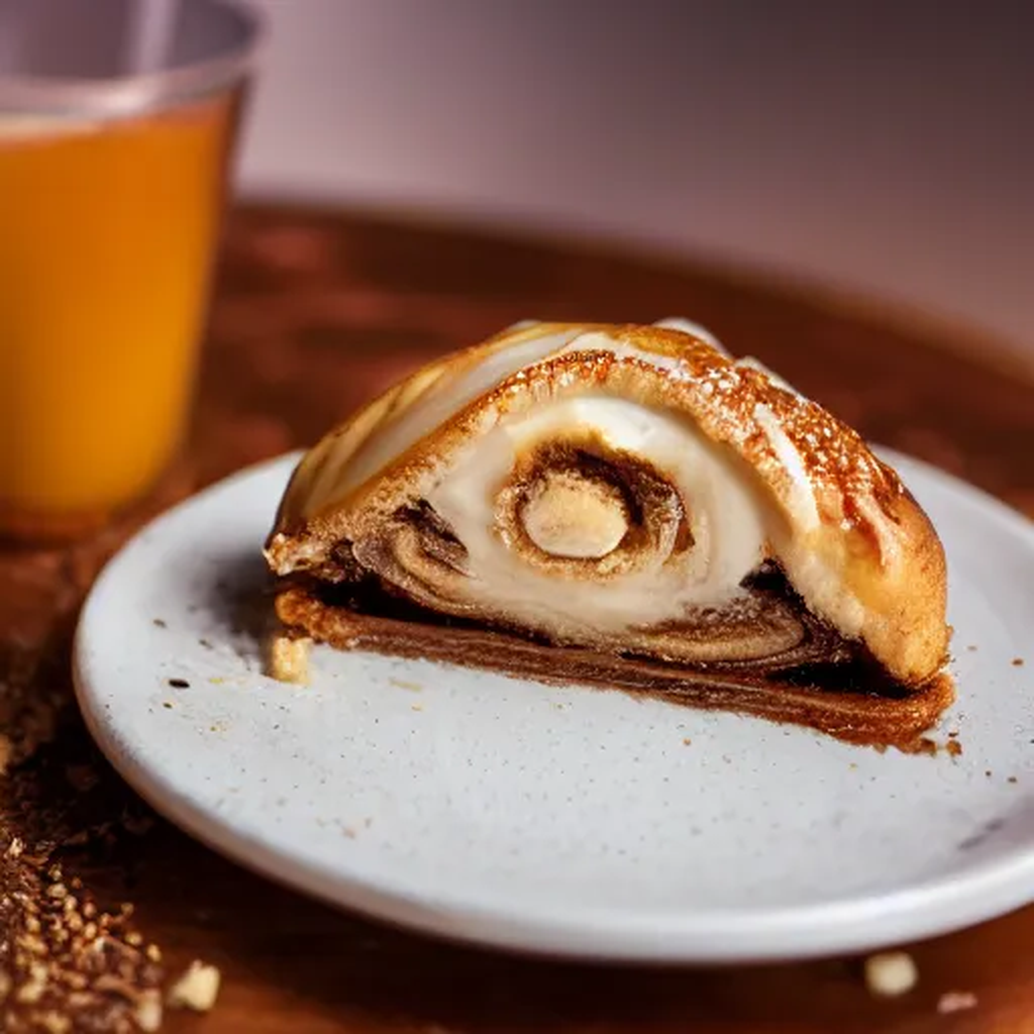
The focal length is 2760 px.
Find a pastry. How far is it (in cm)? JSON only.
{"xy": [625, 534], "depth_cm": 41.3}
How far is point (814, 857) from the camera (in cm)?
36.6
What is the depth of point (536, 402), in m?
0.406
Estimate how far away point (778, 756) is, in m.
0.392
